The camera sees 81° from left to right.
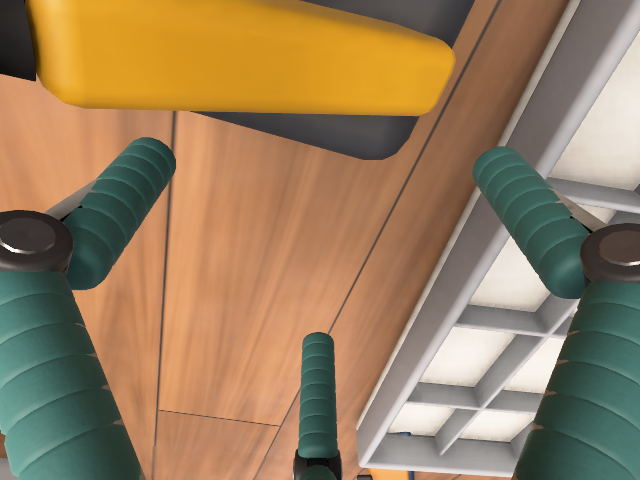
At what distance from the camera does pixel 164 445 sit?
1.448 ft

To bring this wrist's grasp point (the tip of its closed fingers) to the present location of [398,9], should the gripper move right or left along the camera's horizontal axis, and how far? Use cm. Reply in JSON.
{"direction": "right", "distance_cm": 1.7}

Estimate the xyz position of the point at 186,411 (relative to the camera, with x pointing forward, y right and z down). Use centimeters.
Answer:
(38.9, -13.8, 17.7)

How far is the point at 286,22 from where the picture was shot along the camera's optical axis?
0.060m

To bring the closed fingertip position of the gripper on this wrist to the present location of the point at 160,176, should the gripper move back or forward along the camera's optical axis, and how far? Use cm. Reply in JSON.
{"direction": "back", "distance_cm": 3.1}

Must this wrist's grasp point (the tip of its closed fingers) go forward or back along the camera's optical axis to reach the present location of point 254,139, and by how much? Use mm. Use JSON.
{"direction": "forward", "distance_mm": 71}

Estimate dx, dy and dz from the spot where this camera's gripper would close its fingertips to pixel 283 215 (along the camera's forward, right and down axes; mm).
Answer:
(102, -23, -14)

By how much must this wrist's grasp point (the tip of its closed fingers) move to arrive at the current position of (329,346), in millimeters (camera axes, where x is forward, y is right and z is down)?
(28, 3, 46)

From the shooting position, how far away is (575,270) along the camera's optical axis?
7.3 centimetres

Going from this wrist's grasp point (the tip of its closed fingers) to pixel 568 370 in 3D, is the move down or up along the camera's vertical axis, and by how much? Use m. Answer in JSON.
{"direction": "down", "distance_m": 0.022}

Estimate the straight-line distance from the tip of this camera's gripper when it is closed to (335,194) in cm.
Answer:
9.6

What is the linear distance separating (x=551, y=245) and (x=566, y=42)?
0.128m

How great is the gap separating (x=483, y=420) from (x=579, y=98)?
34.2 cm

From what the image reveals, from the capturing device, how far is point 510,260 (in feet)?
0.802

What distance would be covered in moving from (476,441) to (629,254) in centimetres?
41.8

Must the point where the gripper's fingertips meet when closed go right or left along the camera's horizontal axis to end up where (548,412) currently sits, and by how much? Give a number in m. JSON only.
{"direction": "right", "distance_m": 0.034}

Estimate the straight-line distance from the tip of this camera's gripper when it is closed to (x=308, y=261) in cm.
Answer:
12.8

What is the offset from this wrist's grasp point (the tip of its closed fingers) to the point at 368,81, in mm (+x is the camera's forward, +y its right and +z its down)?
(-53, 9, -31)

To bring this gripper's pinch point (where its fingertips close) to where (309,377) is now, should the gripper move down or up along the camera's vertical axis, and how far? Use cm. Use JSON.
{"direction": "down", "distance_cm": 5.5}

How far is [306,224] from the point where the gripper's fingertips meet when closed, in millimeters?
107
